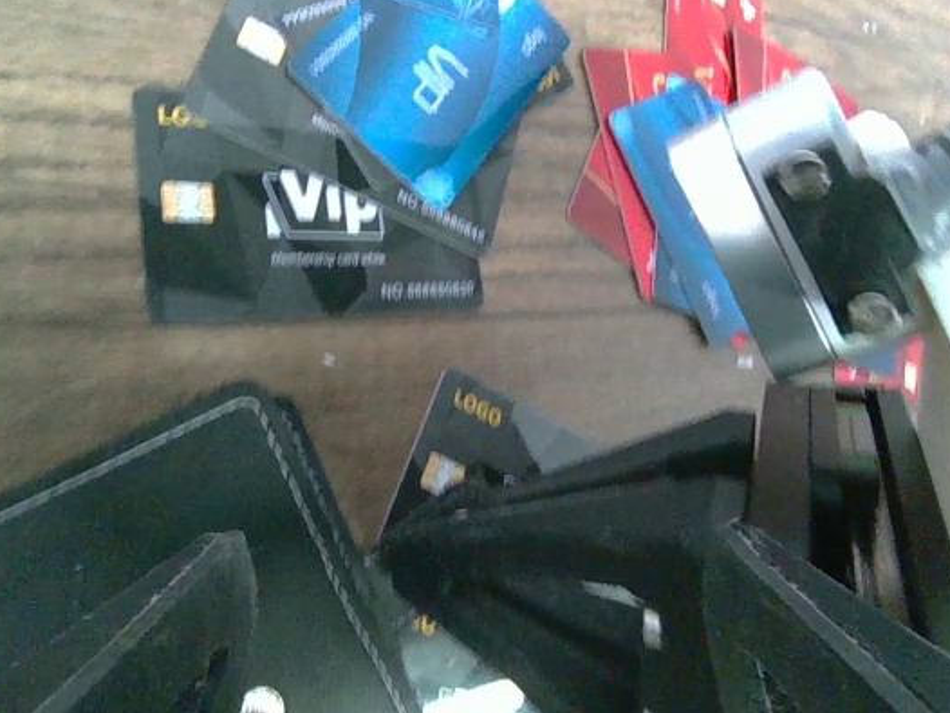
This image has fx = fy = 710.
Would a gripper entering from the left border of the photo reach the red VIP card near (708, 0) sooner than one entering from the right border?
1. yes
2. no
2
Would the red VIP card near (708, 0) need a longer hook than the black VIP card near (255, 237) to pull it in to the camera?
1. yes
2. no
1
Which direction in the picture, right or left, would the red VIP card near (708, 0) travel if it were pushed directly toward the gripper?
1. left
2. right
1
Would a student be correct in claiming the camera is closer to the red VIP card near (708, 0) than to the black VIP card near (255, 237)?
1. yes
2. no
2
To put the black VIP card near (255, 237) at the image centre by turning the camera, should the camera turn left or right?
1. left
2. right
1
